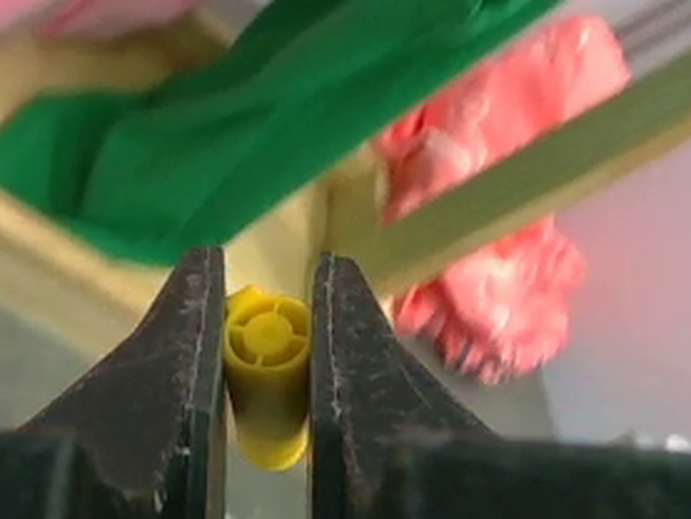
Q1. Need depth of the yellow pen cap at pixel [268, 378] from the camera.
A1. approx. 12.0 cm

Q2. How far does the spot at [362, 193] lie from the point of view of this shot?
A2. approx. 68.6 cm

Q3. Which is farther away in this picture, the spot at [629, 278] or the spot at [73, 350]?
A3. the spot at [629, 278]

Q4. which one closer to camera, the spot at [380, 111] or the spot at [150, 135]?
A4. the spot at [380, 111]

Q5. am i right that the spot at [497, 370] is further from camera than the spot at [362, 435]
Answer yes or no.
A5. yes

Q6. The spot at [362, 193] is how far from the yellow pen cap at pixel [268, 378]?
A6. approx. 57.0 cm

